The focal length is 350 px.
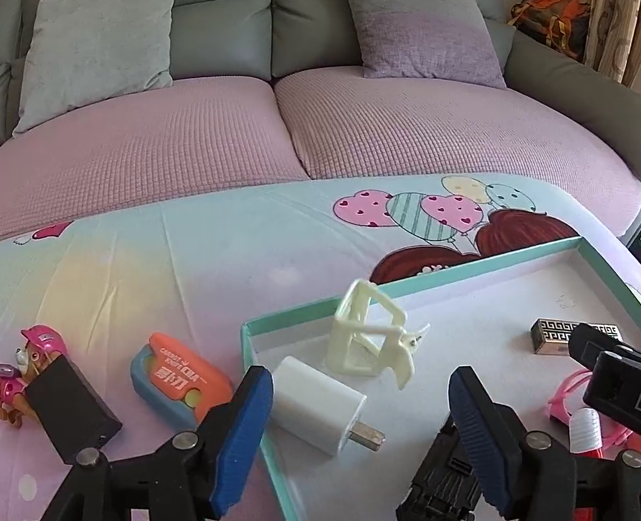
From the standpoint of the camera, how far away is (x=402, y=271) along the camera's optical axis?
0.258 m

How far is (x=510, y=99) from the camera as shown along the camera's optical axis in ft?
2.237

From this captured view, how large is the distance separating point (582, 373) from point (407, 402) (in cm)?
11.4

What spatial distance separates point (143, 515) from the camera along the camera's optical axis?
0.431 feet

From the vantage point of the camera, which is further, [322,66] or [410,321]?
[322,66]

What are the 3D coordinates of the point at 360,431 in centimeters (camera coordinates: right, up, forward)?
(1.7, -7.7, 14.4)

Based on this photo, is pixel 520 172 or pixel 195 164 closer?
pixel 195 164

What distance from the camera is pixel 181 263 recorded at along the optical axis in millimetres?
258

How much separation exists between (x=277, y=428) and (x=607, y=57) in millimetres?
1380

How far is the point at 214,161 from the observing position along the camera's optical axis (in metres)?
0.403

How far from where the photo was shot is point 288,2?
2.393ft

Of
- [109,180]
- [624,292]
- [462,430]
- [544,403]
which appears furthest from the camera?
[109,180]

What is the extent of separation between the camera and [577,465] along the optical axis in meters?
0.057

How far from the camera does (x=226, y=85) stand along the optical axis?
660mm

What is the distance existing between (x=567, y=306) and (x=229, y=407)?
0.263 meters

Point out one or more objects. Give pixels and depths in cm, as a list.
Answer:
- white charger (318,405): 14.2 cm
- black toy car (440,484): 12.8 cm
- cloth-covered table (134,263): 25.7 cm

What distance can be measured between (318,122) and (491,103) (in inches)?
15.32

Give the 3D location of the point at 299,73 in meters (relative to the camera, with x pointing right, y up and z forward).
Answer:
(-0.063, 0.467, 0.785)
